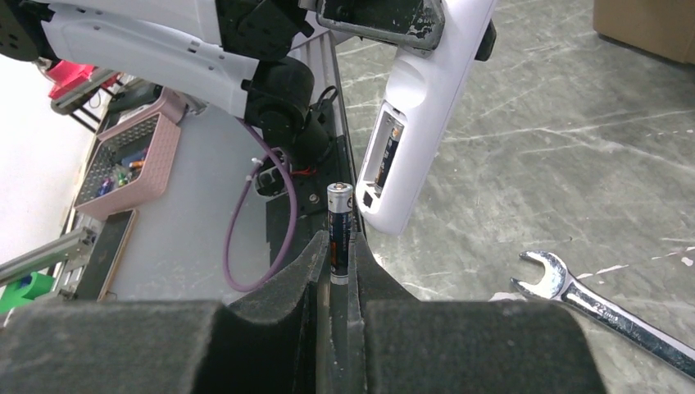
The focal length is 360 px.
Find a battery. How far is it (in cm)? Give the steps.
Location: (397, 130)
Endpoints: (379, 193), (397, 121)
Apparent size = √((397 - 379)² + (193 - 121)²) = 74 px
Real size ≈ 4.1 cm
Distance from the camera = focal length · real size / apparent size = 360 · 4.1 / 74 = 19.9 cm
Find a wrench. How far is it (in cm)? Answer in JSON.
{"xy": [558, 287], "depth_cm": 29.7}
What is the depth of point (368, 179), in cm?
21.4
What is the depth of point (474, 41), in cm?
15.2
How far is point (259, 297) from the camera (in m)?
0.080
